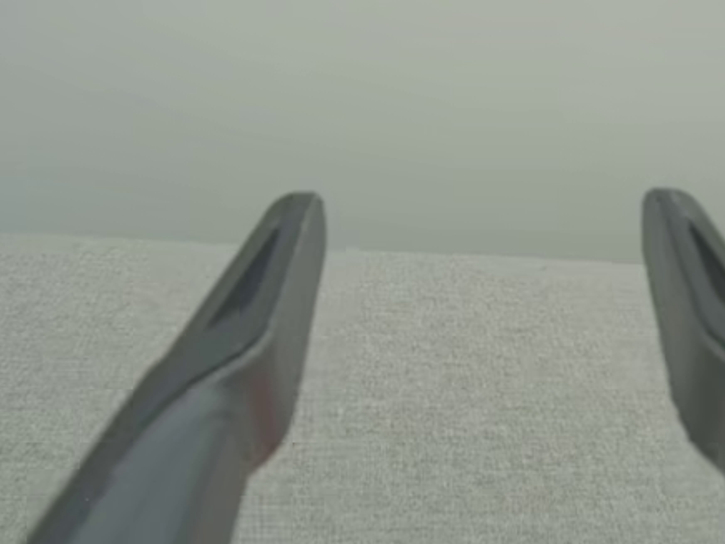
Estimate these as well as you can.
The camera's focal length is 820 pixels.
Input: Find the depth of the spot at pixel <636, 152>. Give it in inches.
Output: 25.7 in
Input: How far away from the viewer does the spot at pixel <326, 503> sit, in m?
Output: 0.312 m
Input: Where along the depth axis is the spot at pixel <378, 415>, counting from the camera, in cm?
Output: 35.0 cm
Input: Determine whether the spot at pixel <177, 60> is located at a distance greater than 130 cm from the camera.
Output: no
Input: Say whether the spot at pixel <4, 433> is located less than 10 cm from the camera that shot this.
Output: no
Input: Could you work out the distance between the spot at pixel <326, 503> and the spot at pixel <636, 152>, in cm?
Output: 45.5 cm
